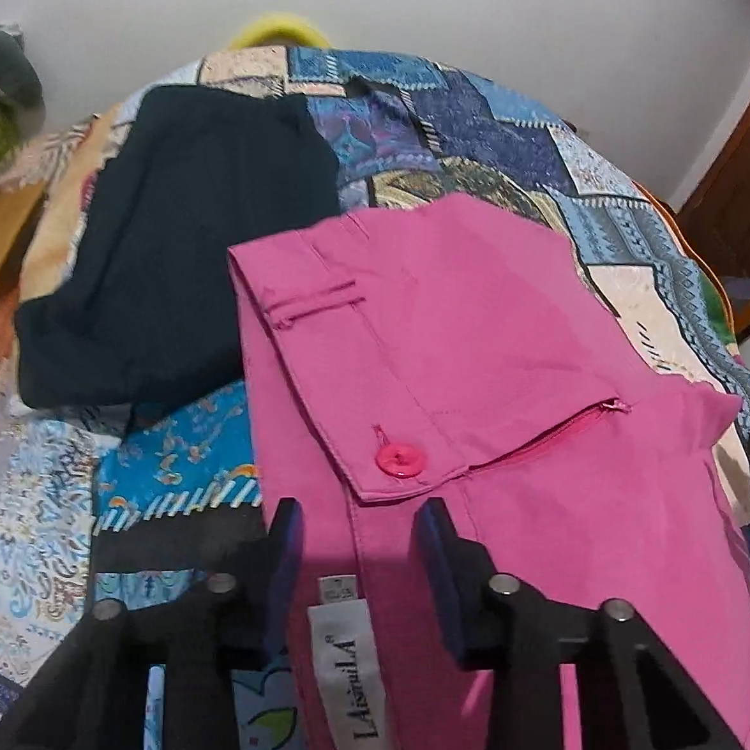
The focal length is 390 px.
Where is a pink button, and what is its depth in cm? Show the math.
Position in the image: (400, 461)
Edges: (376, 452), (424, 468)
Apparent span = sqrt((424 - 376)**2 + (468 - 452)**2) = 51 px
Physical span ~ 1.7 cm
Distance = focal length * physical span / apparent span = 390 * 1.7 / 51 = 13.0 cm
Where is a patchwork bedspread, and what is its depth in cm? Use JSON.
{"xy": [488, 147], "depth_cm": 42.1}
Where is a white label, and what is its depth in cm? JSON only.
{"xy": [354, 677], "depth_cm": 9.3}
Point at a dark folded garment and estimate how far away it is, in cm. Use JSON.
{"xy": [182, 256], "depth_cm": 23.1}
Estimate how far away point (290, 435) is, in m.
0.146
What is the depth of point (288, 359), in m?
0.160
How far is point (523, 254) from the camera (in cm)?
22.1
